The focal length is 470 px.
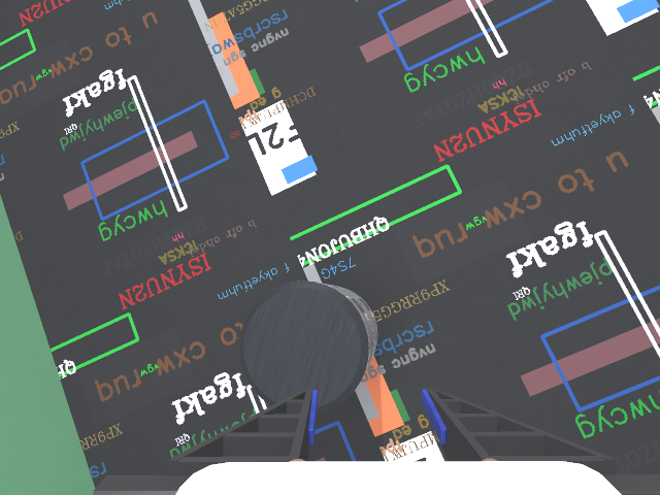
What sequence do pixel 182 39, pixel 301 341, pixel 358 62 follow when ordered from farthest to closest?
pixel 182 39
pixel 358 62
pixel 301 341

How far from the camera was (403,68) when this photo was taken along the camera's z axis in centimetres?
38.0

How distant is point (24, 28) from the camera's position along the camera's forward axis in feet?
1.443

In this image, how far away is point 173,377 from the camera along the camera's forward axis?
38.1 cm

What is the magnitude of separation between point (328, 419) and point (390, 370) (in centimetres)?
6.1

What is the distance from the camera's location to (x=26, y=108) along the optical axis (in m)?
0.430

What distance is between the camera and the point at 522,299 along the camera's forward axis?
348 mm

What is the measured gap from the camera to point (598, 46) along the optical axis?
1.179 feet

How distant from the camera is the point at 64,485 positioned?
0.699m

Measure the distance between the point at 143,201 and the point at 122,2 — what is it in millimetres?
188

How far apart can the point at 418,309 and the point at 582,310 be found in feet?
0.385

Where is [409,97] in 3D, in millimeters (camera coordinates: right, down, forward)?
(64, -121, 377)

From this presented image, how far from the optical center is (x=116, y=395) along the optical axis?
38.7 cm

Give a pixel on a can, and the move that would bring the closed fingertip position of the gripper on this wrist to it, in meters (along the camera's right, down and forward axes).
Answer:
(307,342), offset (-0.024, 0.007, 0.115)

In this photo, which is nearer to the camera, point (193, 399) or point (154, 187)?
point (193, 399)

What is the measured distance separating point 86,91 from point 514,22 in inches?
14.63

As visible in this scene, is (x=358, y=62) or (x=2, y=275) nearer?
(x=358, y=62)

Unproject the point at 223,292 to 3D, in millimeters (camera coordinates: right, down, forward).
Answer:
(-87, 37, 383)
